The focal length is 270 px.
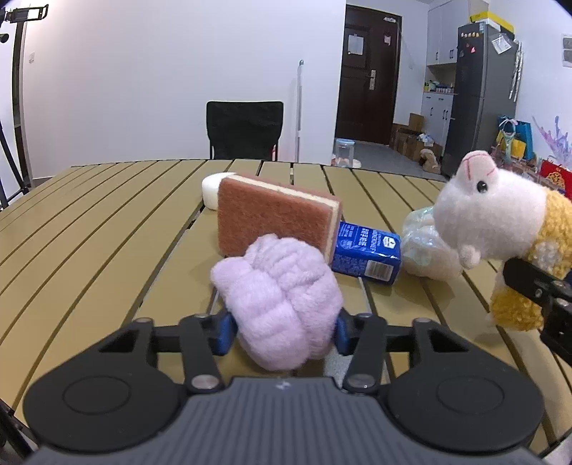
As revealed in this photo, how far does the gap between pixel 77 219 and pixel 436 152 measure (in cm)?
363.0

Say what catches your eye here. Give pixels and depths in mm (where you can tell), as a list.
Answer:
- lilac cloth (277, 302): 121 mm
- sponge (274, 220): 195 mm
- crumpled clear wrapper (424, 250)
- blue pack (368, 256): 213 mm
- table (93, 229): 274 mm
- grey fridge (481, 97): 1767 mm

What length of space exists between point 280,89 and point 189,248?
156.4 centimetres

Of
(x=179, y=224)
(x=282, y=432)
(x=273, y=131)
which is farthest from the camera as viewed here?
(x=273, y=131)

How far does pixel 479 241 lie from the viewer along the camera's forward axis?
0.121 m

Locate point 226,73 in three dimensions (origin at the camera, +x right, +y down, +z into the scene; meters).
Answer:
(-0.371, -1.052, 1.443)

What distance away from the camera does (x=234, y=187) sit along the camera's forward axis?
203mm

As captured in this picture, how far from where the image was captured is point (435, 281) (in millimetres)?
227

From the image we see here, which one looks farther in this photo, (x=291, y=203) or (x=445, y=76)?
(x=445, y=76)

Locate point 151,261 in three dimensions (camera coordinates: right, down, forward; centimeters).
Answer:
(-12.6, 2.2, 23.1)

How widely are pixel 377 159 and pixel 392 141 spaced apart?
3.417 feet

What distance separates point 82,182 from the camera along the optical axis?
16.76 inches

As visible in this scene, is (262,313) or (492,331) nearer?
(262,313)

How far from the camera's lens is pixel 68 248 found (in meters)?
0.236

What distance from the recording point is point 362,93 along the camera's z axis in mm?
3465

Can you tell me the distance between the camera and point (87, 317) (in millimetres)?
161

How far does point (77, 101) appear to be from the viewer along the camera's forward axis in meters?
1.449

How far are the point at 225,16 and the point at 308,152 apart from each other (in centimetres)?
110.1
